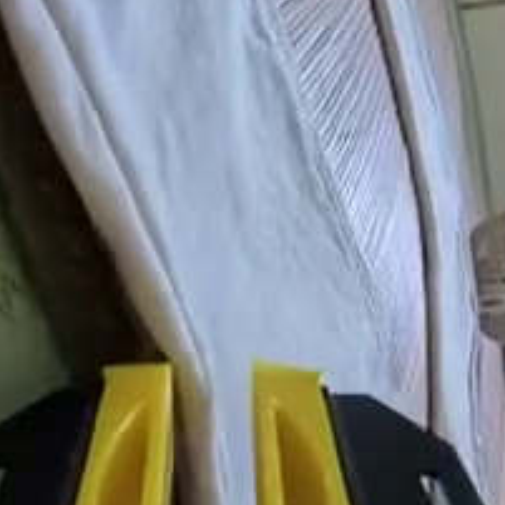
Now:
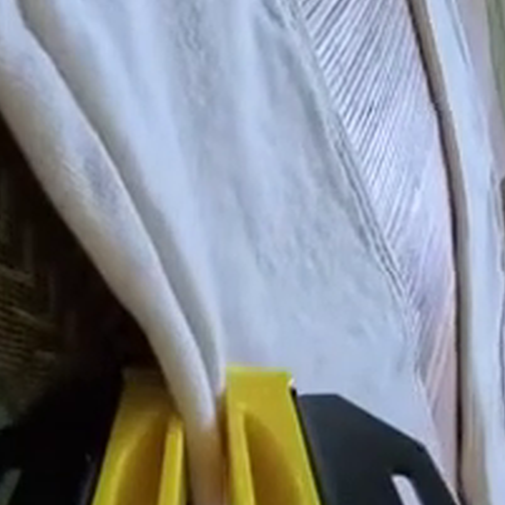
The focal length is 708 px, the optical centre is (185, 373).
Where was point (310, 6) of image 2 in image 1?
[295, 35]
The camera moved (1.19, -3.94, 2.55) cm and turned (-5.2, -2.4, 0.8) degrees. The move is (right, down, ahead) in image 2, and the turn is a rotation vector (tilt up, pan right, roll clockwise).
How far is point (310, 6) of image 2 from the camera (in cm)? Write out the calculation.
Match in image 1: (295, 35)
Lens distortion: too large to triangulate
Estimated depth ≈ 31.0 cm
